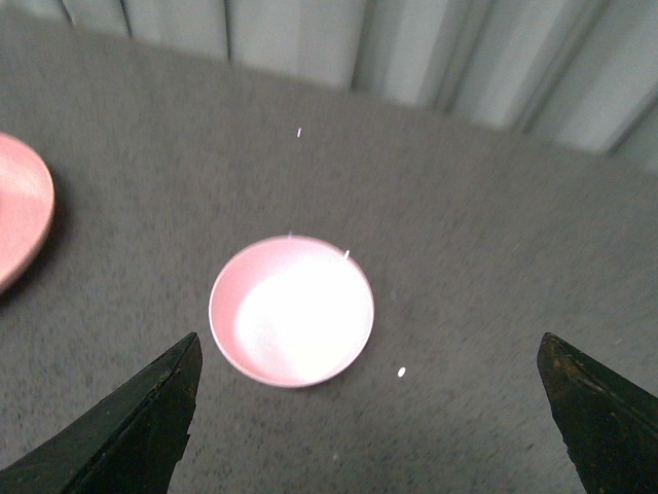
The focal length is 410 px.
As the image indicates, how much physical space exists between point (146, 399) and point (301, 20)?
1.669 ft

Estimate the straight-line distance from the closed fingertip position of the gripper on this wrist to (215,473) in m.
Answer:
0.23

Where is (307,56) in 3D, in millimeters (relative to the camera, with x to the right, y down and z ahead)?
(-27, -249, 519)

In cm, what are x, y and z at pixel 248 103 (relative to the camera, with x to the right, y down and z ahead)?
(-9.9, -18.1, 49.7)

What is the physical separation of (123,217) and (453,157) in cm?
36.2

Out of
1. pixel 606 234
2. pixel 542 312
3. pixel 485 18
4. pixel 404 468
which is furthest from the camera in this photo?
pixel 485 18

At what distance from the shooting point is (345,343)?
0.32 metres

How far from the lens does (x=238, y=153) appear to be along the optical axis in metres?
0.45

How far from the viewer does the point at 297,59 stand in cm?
52.5

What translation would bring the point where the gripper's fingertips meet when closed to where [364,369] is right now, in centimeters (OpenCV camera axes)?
(2.0, 7.0, 22.1)

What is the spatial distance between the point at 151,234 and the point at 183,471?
203 mm

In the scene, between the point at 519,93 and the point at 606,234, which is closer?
the point at 606,234

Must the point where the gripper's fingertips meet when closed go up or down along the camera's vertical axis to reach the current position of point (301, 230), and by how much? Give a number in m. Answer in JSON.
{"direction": "up", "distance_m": 0.044}

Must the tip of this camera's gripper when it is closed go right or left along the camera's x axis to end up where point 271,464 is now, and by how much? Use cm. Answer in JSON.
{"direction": "left", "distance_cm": 4.7}

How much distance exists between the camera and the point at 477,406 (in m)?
0.31

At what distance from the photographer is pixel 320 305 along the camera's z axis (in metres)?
0.35

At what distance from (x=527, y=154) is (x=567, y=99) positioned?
4.13 inches

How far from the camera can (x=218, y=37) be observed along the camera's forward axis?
52.5 centimetres

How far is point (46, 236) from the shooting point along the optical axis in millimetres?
361

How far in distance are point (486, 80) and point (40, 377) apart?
1.851ft

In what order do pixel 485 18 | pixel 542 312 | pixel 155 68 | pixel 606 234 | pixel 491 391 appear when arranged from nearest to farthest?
pixel 491 391 → pixel 542 312 → pixel 606 234 → pixel 485 18 → pixel 155 68

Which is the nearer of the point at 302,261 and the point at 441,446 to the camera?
the point at 441,446

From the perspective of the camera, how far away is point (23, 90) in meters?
0.47

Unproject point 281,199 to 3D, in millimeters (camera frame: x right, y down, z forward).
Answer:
(-49, -53, 415)

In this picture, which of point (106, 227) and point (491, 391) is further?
point (106, 227)

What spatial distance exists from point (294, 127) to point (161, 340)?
28.5cm

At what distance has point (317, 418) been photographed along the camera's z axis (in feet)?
0.98
